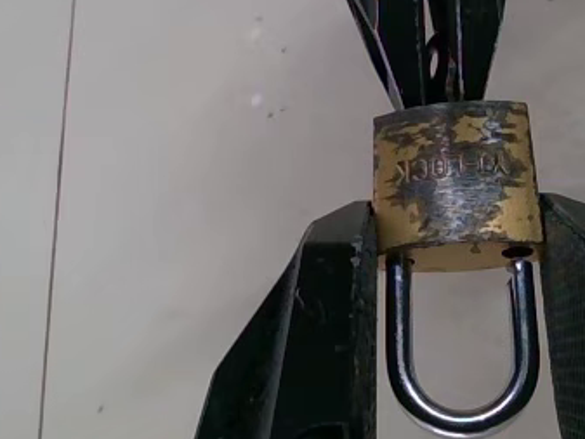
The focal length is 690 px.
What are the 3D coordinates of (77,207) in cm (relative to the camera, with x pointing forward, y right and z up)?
(27.6, -8.1, 0.5)

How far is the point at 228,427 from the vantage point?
0.211 ft

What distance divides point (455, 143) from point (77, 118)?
24.2 centimetres

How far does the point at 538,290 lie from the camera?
152 mm

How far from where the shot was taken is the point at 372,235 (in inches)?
3.65

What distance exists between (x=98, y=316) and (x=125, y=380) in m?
0.030

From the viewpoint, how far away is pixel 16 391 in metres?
0.249

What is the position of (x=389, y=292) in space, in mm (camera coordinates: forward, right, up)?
(100, 14, -11)

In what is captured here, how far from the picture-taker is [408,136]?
98 millimetres

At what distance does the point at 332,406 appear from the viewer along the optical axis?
6.2 centimetres

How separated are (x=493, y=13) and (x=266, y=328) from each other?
0.060 metres

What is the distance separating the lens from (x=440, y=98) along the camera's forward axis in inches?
4.09

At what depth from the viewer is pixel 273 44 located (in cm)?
25.1

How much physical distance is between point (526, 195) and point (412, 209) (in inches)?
0.62

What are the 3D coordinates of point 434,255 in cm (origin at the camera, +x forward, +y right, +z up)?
(9.5, 2.0, -0.5)

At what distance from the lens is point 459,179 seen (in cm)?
9.2
